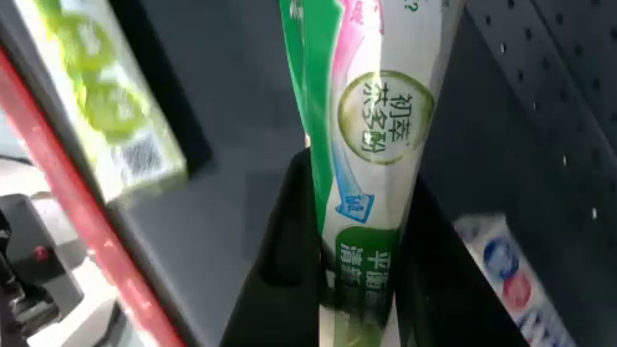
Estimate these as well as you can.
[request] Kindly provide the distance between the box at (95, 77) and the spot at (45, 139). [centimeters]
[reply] 7.8cm
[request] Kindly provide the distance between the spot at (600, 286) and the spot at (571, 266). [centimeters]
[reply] 3.3cm
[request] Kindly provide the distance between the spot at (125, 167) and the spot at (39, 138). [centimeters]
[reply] 9.2cm
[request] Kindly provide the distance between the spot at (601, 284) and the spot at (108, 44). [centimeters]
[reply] 38.5cm
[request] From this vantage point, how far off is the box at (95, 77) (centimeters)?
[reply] 19.3cm
